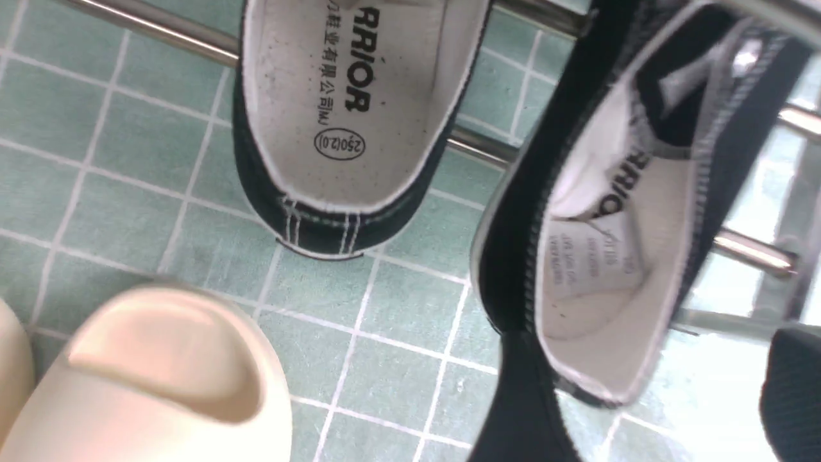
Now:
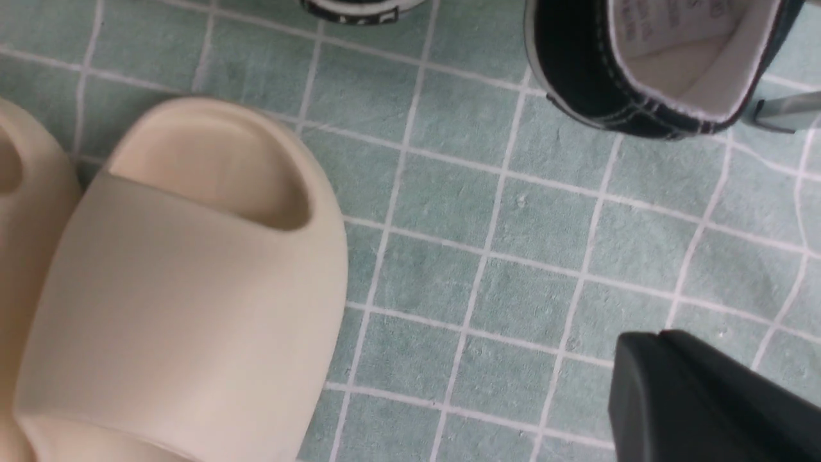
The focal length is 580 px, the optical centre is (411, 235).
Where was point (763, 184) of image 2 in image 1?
[674, 379]
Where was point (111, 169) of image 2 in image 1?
[71, 356]
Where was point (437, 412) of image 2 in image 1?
out of view
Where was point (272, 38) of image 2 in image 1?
[240, 227]
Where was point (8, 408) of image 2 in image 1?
out of view
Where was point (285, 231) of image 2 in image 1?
[233, 423]
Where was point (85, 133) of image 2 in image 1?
[45, 306]
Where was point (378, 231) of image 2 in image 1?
[324, 410]
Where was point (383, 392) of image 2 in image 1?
out of view
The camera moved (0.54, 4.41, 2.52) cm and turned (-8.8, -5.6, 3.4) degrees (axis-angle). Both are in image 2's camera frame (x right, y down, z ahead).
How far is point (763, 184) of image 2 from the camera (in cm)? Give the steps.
Same point in image 1: (674, 379)
Lens distortion: small
With the camera's turn undone = (674, 379) rotated by (8.8, 5.6, -3.4) degrees = (744, 274)
Shift in y = 274 - 184 = 90 px
Pixels from centre = 274 - 235 = 39 px
Depth = (focal length * move down - pixels from centre * move ahead) / shift = (580 * 4.41 - 39 * 2.52) / 90 = (2557.8 - 98.28) / 90 = 2459.52 / 90 = 27.3 cm
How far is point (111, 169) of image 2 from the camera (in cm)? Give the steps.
Same point in image 1: (71, 356)
Lens distortion: small
With the camera's turn undone = (71, 356) rotated by (8.8, 5.6, -3.4) degrees = (154, 278)
Shift in y = 278 - 169 = 109 px
Pixels from centre = 278 - 235 = 43 px
Depth = (focal length * move down - pixels from centre * move ahead) / shift = (580 * 4.41 - 43 * 2.52) / 109 = (2557.8 - 108.36) / 109 = 2449.44 / 109 = 22.5 cm
